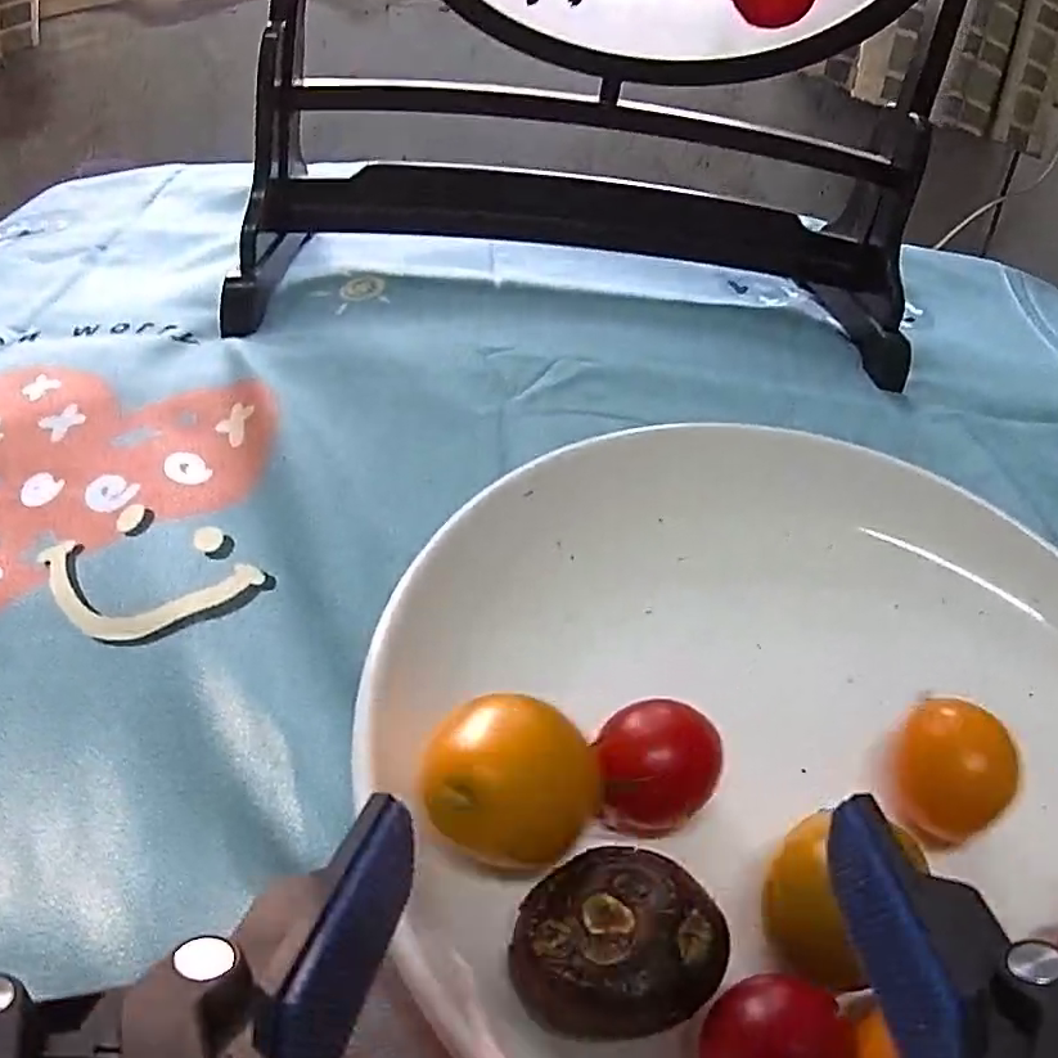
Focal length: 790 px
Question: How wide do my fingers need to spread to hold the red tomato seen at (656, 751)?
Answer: The red tomato seen at (656, 751) measures 2.8 cm across.

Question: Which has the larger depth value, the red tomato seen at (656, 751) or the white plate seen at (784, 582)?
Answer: Of the red tomato seen at (656, 751) and the white plate seen at (784, 582), the more remote from the camera is the white plate.

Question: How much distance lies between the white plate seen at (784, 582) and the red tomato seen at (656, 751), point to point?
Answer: The direct distance between the white plate seen at (784, 582) and the red tomato seen at (656, 751) works out to 10.3 cm.

